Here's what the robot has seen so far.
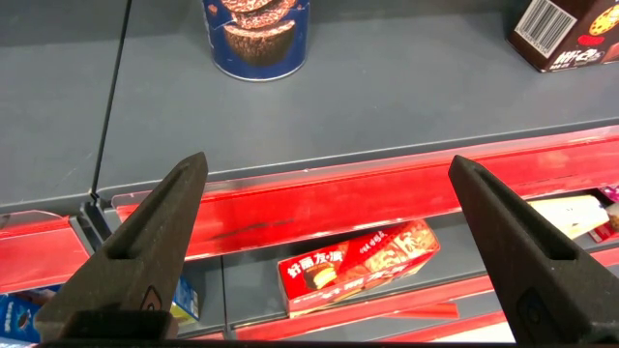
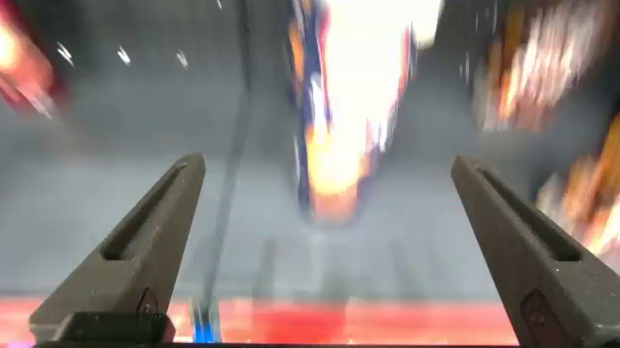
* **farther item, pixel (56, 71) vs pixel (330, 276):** pixel (56, 71)
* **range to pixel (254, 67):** 0.41 meters
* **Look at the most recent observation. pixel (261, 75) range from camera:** 0.41 meters
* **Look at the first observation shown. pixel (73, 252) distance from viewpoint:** 0.18 meters
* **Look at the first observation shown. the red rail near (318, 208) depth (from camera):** 0.18 meters
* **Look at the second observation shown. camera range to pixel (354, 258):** 0.27 meters
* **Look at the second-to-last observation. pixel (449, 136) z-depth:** 0.19 meters
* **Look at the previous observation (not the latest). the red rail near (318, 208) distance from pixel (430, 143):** 0.08 meters
